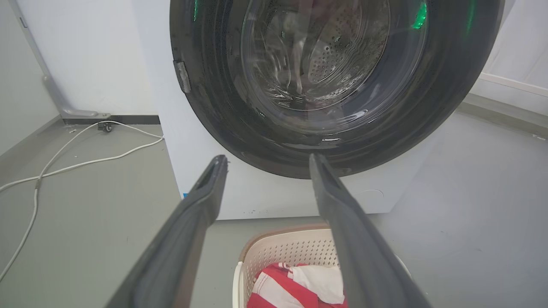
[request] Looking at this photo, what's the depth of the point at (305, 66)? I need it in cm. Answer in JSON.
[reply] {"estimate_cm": 42}
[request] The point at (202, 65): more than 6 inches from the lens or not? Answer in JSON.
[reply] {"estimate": true}
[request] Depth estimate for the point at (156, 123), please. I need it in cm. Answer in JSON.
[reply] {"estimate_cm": 107}
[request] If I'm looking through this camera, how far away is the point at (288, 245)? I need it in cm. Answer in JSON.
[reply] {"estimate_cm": 47}
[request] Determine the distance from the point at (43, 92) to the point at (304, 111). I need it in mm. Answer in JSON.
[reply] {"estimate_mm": 1163}
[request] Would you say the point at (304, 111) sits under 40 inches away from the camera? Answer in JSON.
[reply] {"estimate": true}
